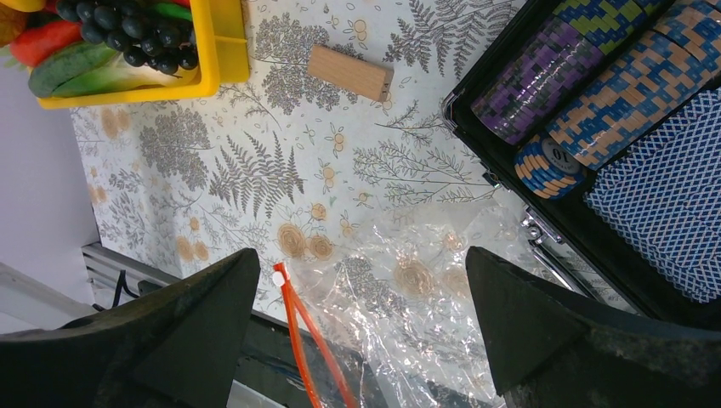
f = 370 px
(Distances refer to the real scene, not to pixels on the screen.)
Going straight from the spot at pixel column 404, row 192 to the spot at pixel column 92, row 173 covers 577 mm.
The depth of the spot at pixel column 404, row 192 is 321 mm.
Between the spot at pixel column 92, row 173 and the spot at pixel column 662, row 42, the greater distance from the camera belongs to the spot at pixel column 92, row 173.
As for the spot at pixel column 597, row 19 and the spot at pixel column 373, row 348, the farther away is the spot at pixel column 373, row 348.
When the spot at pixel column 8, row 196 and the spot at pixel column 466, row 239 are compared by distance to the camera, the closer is the spot at pixel column 466, row 239.
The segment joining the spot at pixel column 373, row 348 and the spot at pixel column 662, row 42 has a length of 339 mm.
